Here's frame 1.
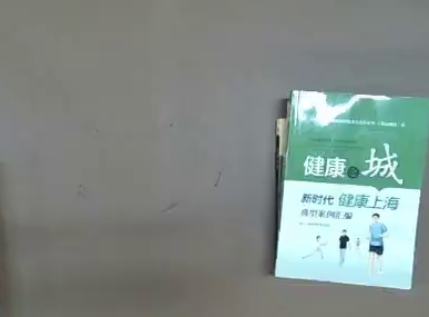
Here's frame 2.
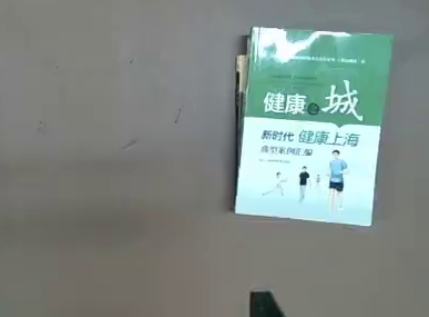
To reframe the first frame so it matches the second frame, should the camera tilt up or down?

Down

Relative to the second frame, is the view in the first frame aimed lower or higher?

Higher

